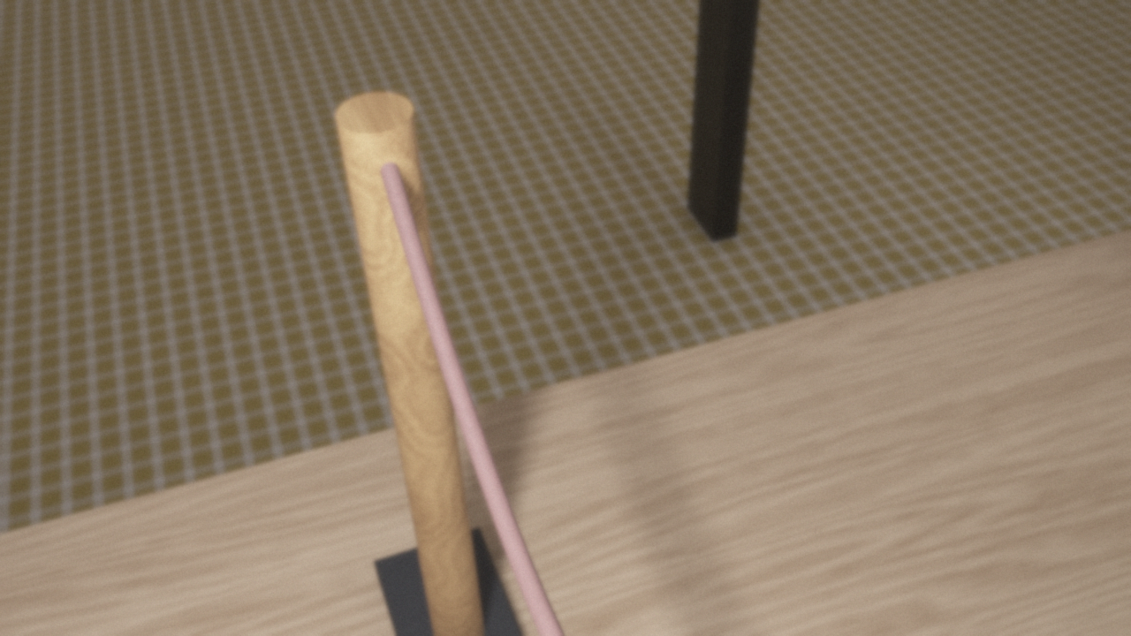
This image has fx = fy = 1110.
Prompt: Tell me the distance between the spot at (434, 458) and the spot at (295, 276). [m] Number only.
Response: 1.52

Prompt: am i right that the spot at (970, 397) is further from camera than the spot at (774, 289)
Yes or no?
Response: No

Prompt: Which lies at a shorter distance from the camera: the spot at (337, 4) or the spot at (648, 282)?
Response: spot at (648, 282)

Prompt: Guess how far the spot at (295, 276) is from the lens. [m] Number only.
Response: 1.86

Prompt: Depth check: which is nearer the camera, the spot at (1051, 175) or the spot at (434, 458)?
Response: spot at (434, 458)

